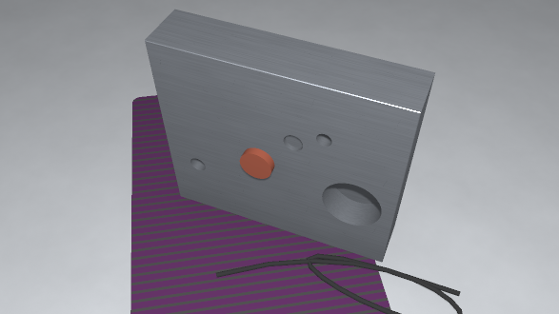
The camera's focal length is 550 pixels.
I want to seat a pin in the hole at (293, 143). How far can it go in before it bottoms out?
0.4 cm

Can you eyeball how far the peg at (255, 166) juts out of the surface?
0.7 cm

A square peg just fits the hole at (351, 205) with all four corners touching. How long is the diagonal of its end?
5.4 cm

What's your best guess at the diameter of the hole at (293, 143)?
1.7 cm

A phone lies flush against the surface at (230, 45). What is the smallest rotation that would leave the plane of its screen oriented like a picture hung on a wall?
90 deg

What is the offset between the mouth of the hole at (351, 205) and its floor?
2.7 cm

